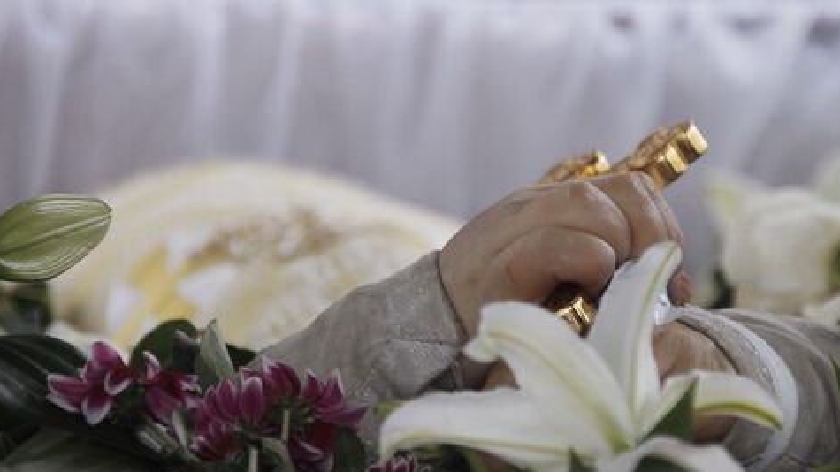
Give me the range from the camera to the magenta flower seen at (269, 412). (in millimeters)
965
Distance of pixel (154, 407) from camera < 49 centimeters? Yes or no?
no
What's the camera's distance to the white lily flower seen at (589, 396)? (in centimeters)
83.6
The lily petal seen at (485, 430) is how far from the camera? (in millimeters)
836
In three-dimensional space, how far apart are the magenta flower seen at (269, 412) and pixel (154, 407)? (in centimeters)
5.3
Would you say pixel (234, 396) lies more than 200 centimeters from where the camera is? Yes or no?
no
